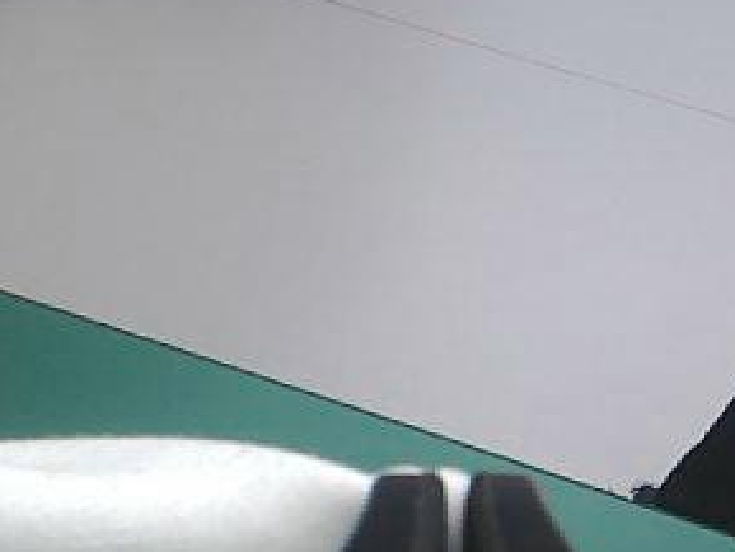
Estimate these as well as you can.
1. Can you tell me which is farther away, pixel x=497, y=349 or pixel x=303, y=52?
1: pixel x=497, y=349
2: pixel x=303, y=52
2
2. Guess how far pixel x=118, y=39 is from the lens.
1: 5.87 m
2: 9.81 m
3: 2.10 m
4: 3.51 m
3
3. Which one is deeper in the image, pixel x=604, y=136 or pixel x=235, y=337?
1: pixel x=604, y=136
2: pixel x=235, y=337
1
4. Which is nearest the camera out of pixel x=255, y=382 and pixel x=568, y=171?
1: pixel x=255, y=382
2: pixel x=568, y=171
1
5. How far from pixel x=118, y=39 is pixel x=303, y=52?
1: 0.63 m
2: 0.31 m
2
